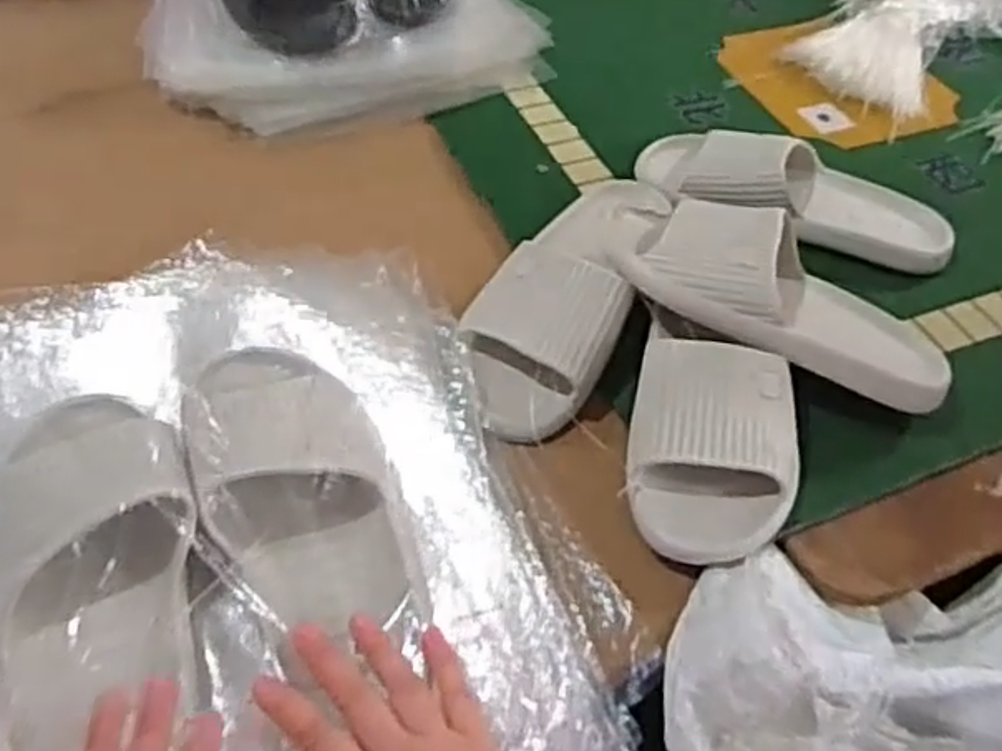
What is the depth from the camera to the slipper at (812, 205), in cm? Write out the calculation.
Opposite edges: (648, 145), (954, 249)
Real size parallel to the image plane ≈ 28.2 cm
Apparent size = √((954 − 648)² + (249 − 145)²) = 323 px
Focal length ≈ 980 px
Distance = focal length × real size / apparent size = 980 × 28.2 / 323 = 85.6 cm
